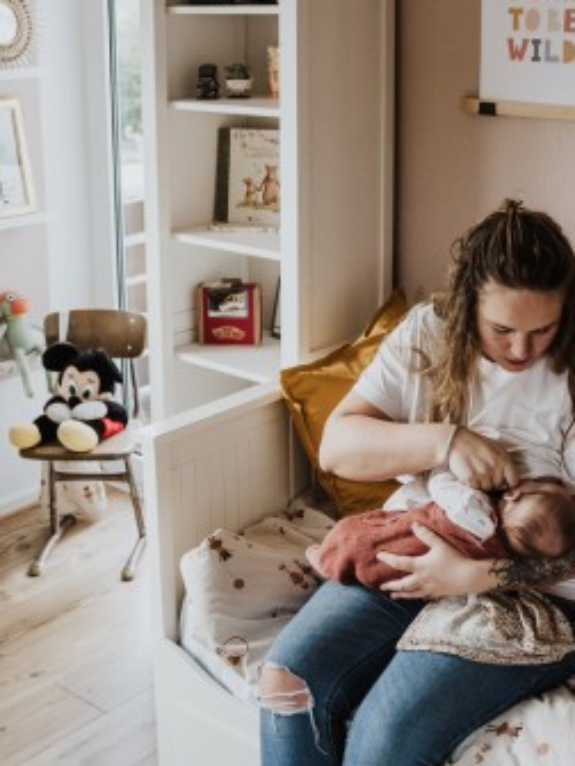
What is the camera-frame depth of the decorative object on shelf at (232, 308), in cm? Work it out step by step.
Edges: (228, 277), (228, 346)
True size parallel to the image plane: about 17.4 cm
Size in the image = 346 - 277 = 69 px
Focal length: about 1210 px
Depth = focal length * true size / size in the image = 1210 * 17.4 / 69 = 305.1 cm
